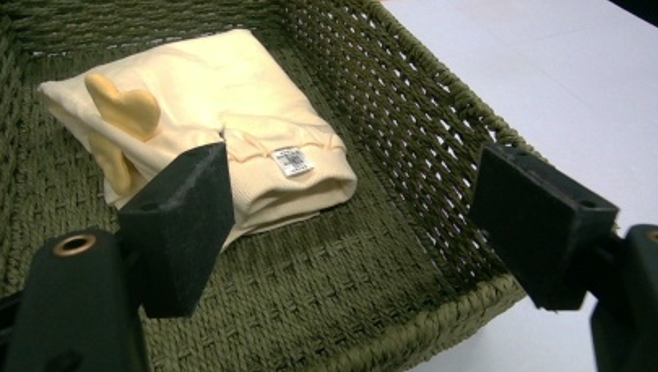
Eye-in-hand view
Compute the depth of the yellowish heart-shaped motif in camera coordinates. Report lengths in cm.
19.1 cm.
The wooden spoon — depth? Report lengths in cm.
No wooden spoon in this image.
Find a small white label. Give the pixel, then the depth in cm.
(291,161), 21.6 cm
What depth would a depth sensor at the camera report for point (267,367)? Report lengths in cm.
19.2 cm.
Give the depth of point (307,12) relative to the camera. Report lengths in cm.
32.9 cm.
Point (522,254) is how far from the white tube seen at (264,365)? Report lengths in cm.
Not in view.
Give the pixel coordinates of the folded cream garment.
(234,122)
